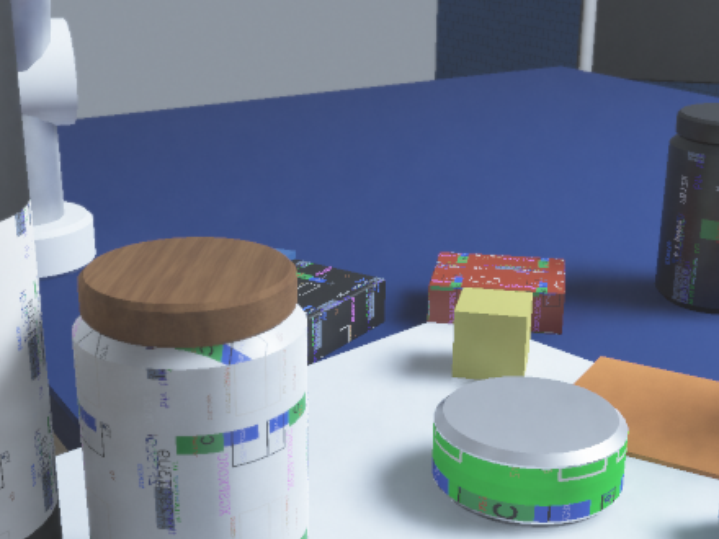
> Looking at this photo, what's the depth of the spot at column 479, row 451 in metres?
0.475 metres.
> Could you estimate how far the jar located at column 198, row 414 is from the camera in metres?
0.360 metres.
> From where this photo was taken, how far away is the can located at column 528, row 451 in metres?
0.470 metres.
